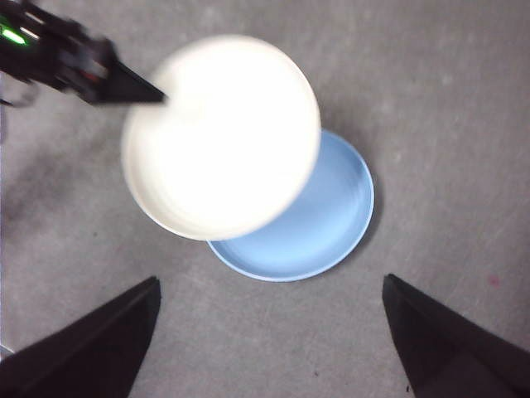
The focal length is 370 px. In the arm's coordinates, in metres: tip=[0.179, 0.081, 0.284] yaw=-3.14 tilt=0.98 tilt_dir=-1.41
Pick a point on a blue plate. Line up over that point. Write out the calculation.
Blue plate: at (325, 224)
Spot straight below the gripper: (336, 390)
Gap right in the picture ≈ 0.002 m
Gap up in the picture ≈ 0.164 m
Picture right, in the arm's axes = (cos(yaw), sin(yaw)) = (cos(-3.14), sin(-3.14)) = (-1.000, -0.002)
Picture up, in the arm's axes = (-sin(yaw), cos(yaw)) = (0.002, -1.000)
Move = gap right × picture right + gap up × picture up = 0.002 × (-1.000, -0.002) + 0.164 × (0.002, -1.000) = (-0.002, -0.164) m
Goal = tip + move = (0.179, 0.081) + (-0.002, -0.164) = (0.177, -0.083) m
Distance to move = √((-0.002)² + (-0.164)²) = 0.164 m
Lined up to begin with (within 0.02 m)? 0.164 ≥ 0.02, so no
